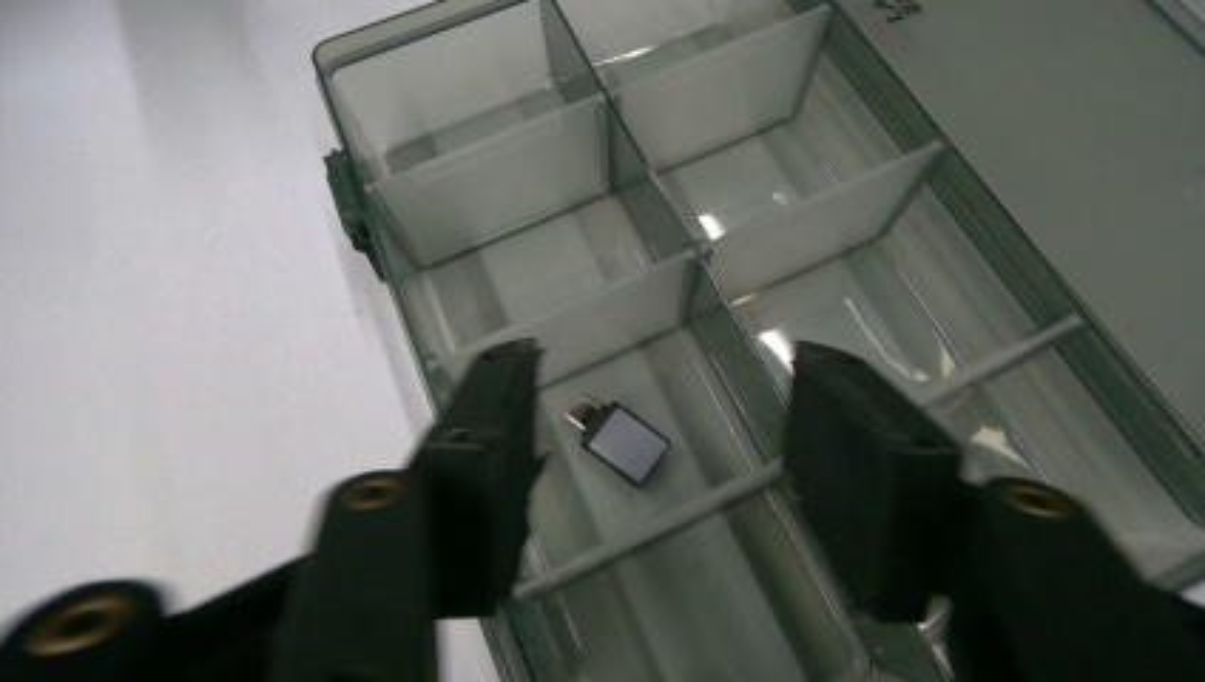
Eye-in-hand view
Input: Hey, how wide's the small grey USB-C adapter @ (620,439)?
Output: 1.4 cm.
